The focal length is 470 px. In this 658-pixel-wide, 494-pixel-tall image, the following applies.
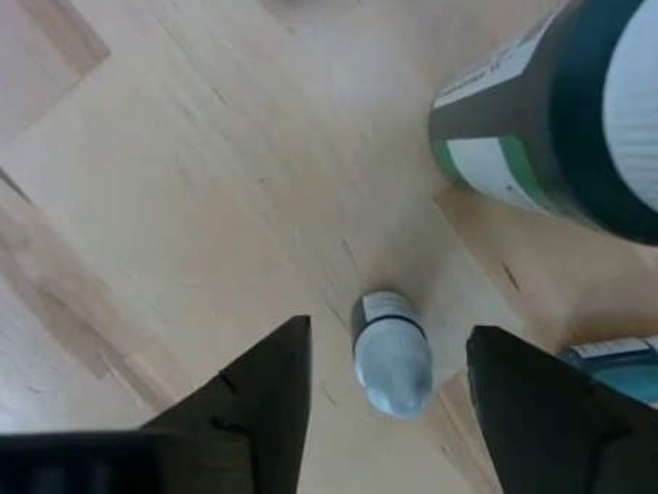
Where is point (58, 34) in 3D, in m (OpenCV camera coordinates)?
(-0.069, -0.054, 0.123)

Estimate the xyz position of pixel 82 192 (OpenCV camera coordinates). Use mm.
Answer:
(-67, -15, 131)

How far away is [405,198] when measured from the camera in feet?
0.42

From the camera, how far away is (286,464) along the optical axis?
0.08m

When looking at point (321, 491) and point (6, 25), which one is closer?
point (6, 25)

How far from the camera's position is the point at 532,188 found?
66 millimetres

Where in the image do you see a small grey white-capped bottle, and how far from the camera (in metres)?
(390, 353), 0.102 metres

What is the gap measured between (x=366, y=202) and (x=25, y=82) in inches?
3.71

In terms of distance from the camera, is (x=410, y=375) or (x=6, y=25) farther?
(x=6, y=25)

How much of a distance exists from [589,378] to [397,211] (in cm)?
6.9

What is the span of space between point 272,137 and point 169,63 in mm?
32

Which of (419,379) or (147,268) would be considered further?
(147,268)

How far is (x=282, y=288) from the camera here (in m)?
0.14

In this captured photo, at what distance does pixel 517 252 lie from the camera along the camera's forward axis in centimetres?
13.2

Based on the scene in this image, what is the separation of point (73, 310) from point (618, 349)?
15.5cm

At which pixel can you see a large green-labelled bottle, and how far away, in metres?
[625,115], 0.043 metres

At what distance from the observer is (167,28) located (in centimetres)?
12.2

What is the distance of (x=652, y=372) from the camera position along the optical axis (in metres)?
0.12

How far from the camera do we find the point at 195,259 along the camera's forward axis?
0.440ft
